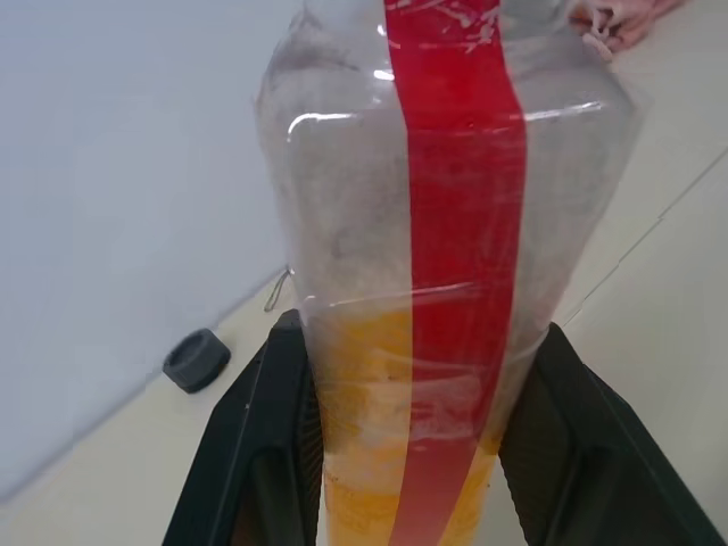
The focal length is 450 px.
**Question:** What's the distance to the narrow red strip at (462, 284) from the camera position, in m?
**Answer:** 0.059

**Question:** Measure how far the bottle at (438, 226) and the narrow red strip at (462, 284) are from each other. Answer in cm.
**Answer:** 0.8

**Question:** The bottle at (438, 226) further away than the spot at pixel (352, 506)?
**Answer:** no

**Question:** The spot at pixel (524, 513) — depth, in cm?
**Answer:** 6.9

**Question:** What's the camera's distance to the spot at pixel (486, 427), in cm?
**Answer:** 7.1

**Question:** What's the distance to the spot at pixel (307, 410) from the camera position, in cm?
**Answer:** 6.4

